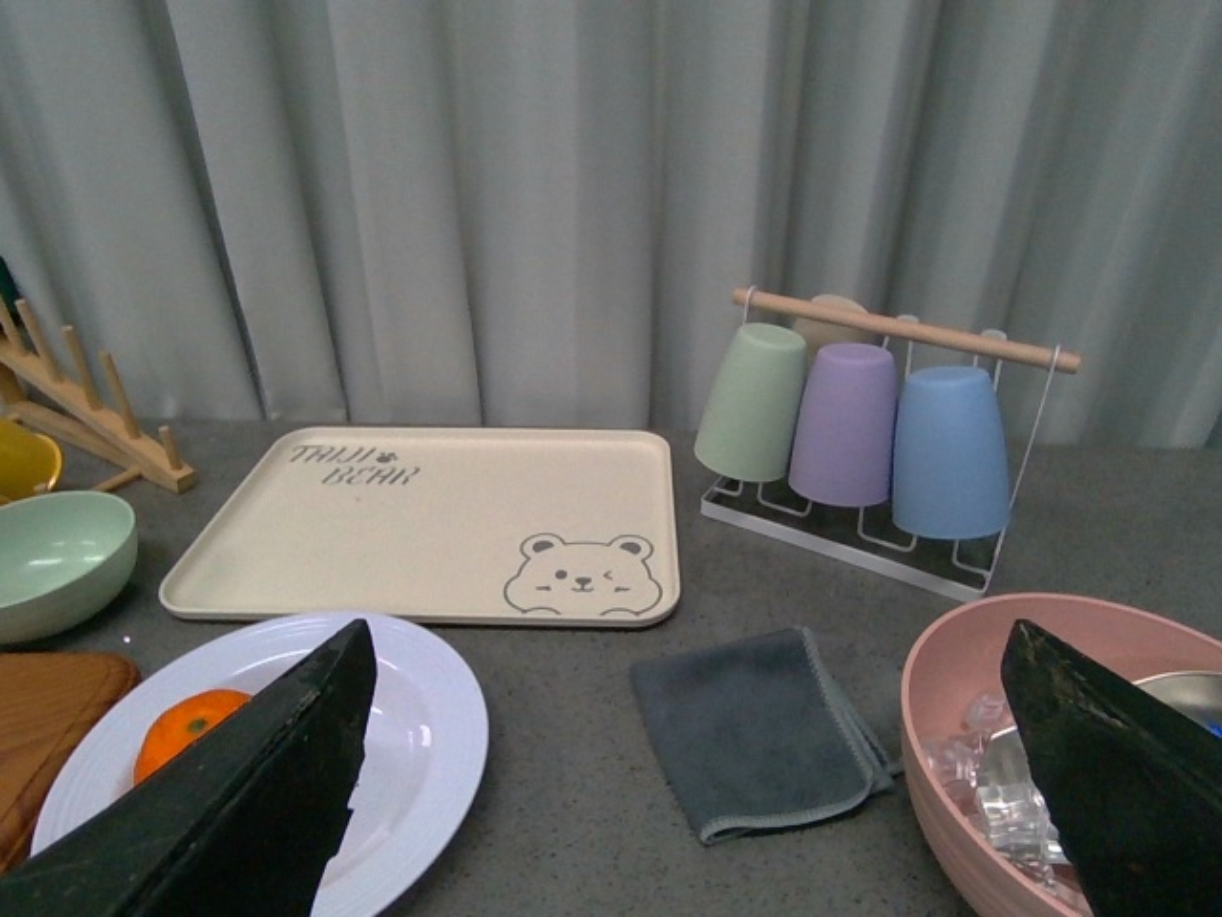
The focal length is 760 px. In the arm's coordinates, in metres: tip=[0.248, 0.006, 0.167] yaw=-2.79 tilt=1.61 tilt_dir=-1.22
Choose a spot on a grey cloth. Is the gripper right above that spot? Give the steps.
Grey cloth: at (755, 726)
Where the gripper would land: below the picture
Error right in the picture ≈ 0.073 m
Error up in the picture ≈ 0.251 m
Picture right, in the arm's axes = (cos(yaw), sin(yaw)) = (cos(-2.79), sin(-2.79)) = (-0.939, -0.344)
Picture up, in the arm's axes = (-sin(yaw), cos(yaw)) = (0.344, -0.939)
Move = error right × picture right + error up × picture up = 0.073 × (-0.939, -0.344) + 0.251 × (0.344, -0.939) = (0.018, -0.261) m
Goal = tip + move = (0.248, 0.006) + (0.018, -0.261) = (0.266, -0.255) m
Distance to move = √(0.018² + (-0.261)²) = 0.262 m
Lined up (within 0.02 m)? 0.262 ≥ 0.02, so no
